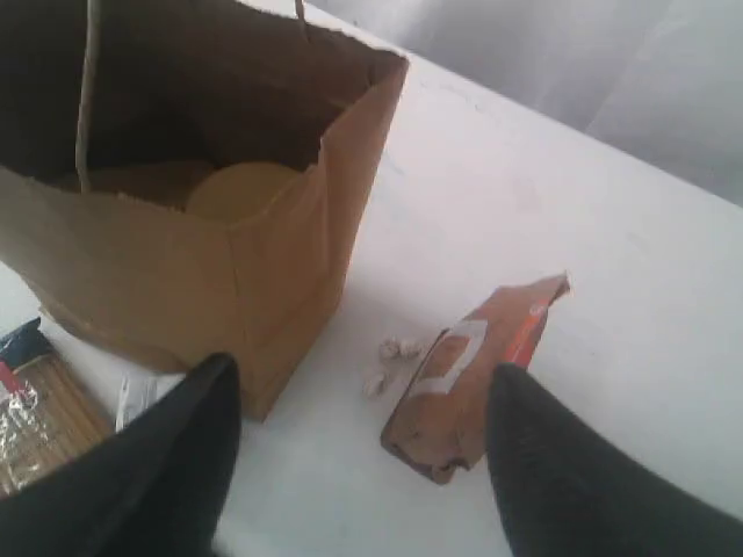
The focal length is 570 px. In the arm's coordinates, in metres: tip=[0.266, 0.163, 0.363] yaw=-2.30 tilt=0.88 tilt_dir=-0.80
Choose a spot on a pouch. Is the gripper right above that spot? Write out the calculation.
Pouch: pixel (464, 378)
Where the gripper would land: (318, 531)
Gap right in the image ≈ 0.085 m
Gap up in the image ≈ 0.080 m
Image right, in the arm's axes = (cos(yaw), sin(yaw)) = (cos(-2.30), sin(-2.30)) = (-0.666, -0.746)
Image up, in the arm's axes = (-sin(yaw), cos(yaw)) = (0.746, -0.666)
Move = gap right * image right + gap up * image up = 0.085 * (-0.666, -0.746) + 0.080 * (0.746, -0.666) = (0.003, -0.117) m
New position = tip + move = (0.266, 0.163) + (0.003, -0.117) = (0.269, 0.046) m
Length of the move = sqrt(0.003^2 + (-0.117)^2) = 0.117 m
Lined up (within 0.02 m)? 0.117 >= 0.02, so no
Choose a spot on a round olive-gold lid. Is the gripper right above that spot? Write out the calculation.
Round olive-gold lid: pixel (237, 192)
Where the gripper would land: (318, 531)
Gap right in the image ≈ -0.067 m
Gap up in the image ≈ 0.187 m
Image right, in the arm's axes = (cos(yaw), sin(yaw)) = (cos(-2.30), sin(-2.30)) = (-0.666, -0.746)
Image up, in the arm's axes = (-sin(yaw), cos(yaw)) = (0.746, -0.666)
Move = gap right * image right + gap up * image up = -0.067 * (-0.666, -0.746) + 0.187 * (0.746, -0.666) = (0.184, -0.075) m
New position = tip + move = (0.266, 0.163) + (0.184, -0.075) = (0.450, 0.088) m
Length of the move = sqrt(0.184^2 + (-0.075)^2) = 0.199 m
Lined up (within 0.02 m)? 0.199 >= 0.02, so no
